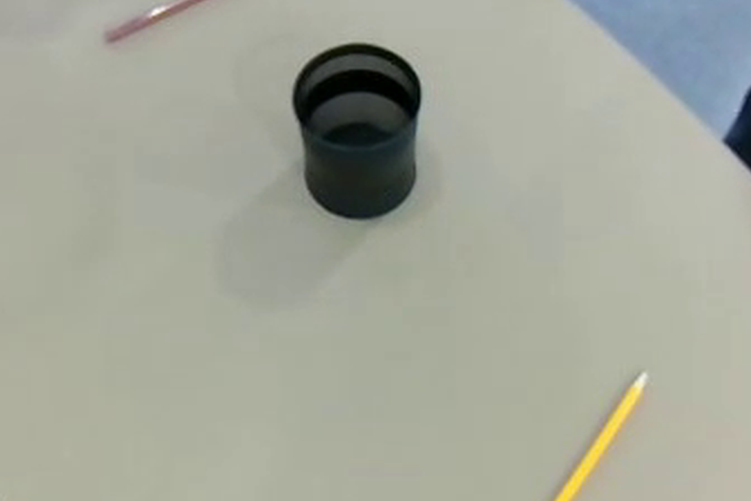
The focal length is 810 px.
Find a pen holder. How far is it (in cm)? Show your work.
Position in the image: (358, 95)
Endpoints: (357, 45), (357, 218)
Apparent size = 218 - 45 = 173 px
Actual size ≈ 12.1 cm
Distance from the camera = focal length * actual size / apparent size = 810 * 12.1 / 173 = 56.7 cm
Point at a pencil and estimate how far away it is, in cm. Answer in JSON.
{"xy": [626, 403], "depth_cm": 51.0}
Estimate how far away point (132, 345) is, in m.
0.57
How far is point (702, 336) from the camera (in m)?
0.52
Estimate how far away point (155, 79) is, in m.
0.64
